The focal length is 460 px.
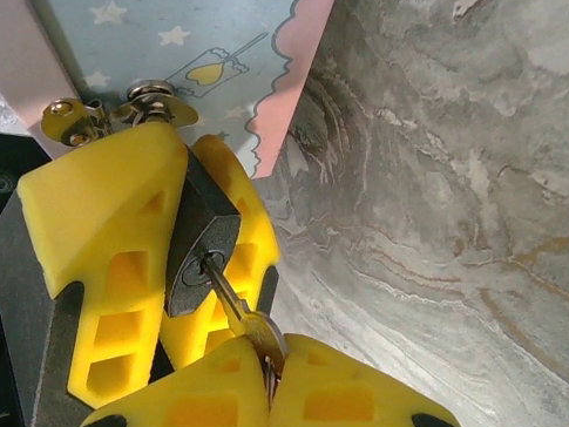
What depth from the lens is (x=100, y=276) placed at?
0.089 meters

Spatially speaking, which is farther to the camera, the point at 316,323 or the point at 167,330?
the point at 316,323

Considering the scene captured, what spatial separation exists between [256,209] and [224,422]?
0.172ft

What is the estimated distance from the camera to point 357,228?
0.156m

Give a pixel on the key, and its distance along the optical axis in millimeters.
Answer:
(244, 319), 91 millimeters

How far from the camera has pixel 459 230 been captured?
0.353ft

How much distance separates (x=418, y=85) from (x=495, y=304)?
52mm

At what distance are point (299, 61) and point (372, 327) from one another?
99mm

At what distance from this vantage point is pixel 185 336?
11.3 centimetres

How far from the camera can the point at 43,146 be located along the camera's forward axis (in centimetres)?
11.1

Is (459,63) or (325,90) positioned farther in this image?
(325,90)

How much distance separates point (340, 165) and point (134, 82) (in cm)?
7.8

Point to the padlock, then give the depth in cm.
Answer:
(197, 243), 9.9 cm

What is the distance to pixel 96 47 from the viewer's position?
0.287 feet

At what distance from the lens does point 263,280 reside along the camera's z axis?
0.405 feet

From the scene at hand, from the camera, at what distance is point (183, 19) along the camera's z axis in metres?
0.087

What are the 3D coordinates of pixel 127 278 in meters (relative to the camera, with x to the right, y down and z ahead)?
(-0.033, 0.014, 0.095)

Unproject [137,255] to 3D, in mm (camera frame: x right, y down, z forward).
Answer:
(-31, 9, 97)

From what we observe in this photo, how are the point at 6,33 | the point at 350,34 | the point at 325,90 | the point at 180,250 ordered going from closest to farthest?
the point at 6,33 < the point at 180,250 < the point at 350,34 < the point at 325,90
